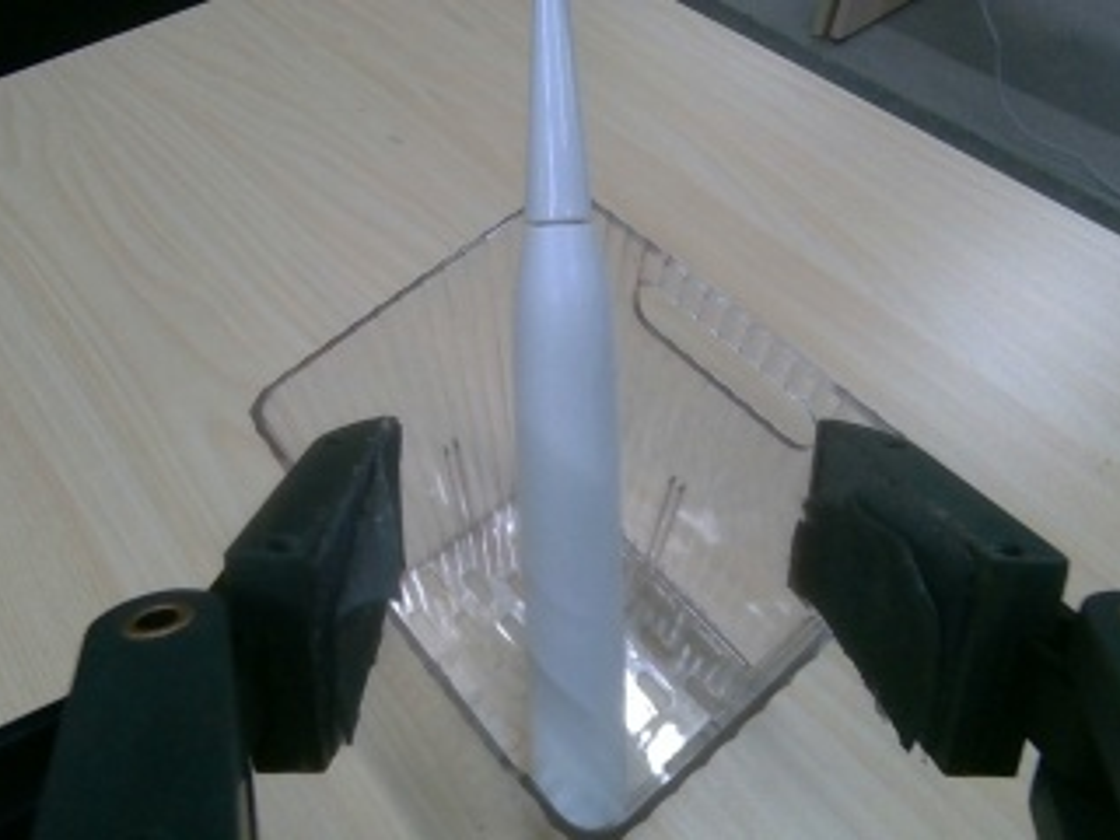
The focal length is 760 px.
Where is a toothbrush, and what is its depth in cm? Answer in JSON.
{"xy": [568, 495], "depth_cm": 17.0}
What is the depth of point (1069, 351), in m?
0.303
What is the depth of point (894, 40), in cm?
163.7
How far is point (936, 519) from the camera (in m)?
0.075
